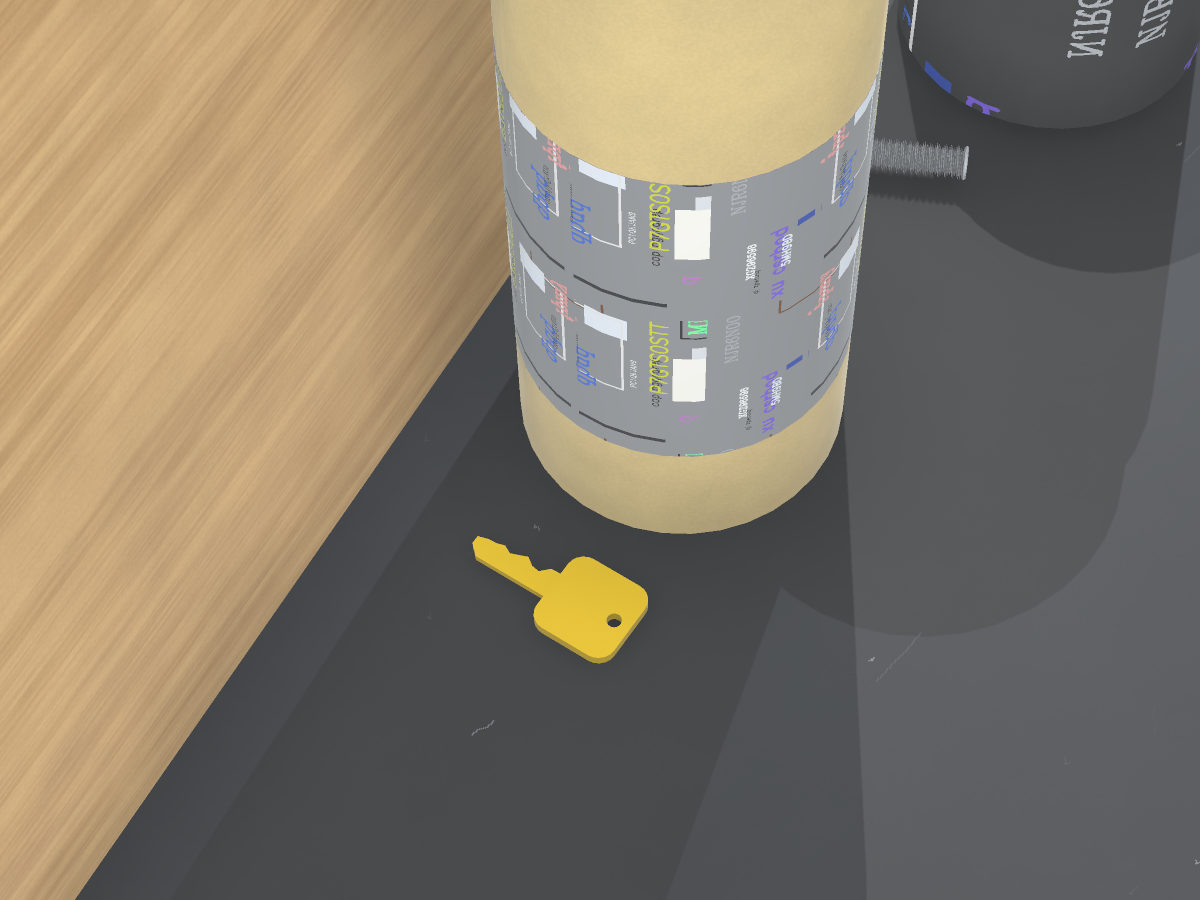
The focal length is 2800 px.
### What distance separates the key at x=574, y=600 from the camera? In centimetres, please.
About 73 centimetres

### From the point at x=410, y=53, how far is the key at x=574, y=600? In centimetres, please.
About 16 centimetres

### How far back from the lens is the point at x=926, y=24? In centimetres, please.
About 80 centimetres

